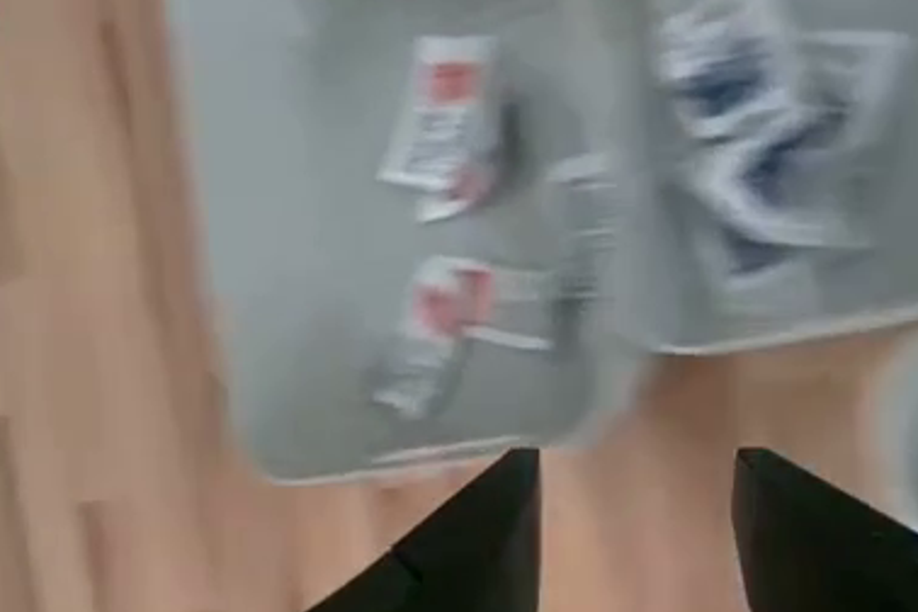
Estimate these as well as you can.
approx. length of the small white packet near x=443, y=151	6.4 centimeters
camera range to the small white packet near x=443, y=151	30.9 centimeters
